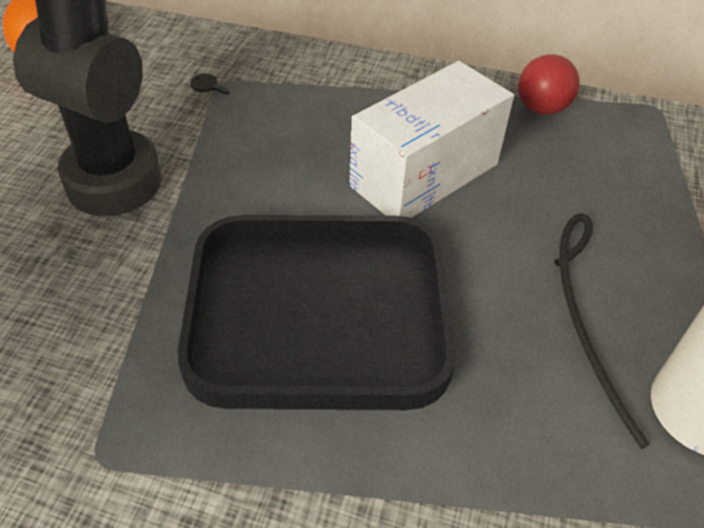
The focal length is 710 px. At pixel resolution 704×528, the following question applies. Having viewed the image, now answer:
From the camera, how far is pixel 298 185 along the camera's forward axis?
2.101 feet

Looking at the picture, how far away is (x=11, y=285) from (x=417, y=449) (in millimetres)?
344

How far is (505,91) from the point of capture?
23.92 inches

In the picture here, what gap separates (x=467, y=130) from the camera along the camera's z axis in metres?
0.59

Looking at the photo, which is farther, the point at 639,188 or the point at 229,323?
the point at 639,188

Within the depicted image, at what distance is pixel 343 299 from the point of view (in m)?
0.56

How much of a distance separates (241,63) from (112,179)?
241 millimetres

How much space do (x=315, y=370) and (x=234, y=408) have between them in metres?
0.06

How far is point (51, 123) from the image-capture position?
0.69 metres

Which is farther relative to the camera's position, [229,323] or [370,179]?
[370,179]

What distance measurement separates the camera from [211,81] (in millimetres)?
734

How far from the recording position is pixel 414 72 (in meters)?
0.76

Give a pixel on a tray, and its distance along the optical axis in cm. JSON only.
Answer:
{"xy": [317, 314], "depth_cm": 54.4}

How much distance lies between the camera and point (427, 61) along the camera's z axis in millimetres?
774

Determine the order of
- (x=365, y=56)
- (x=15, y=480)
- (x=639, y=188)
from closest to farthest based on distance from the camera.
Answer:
(x=15, y=480) → (x=639, y=188) → (x=365, y=56)

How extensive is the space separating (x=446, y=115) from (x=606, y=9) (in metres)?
0.54

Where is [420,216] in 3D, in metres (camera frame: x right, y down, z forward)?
(0.059, -0.041, 0.620)

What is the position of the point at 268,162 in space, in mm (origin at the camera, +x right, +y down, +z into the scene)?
(-77, -94, 660)

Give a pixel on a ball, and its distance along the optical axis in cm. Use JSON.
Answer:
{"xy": [548, 84], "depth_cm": 67.3}

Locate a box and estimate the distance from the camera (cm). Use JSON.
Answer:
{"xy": [427, 139], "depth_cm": 56.4}
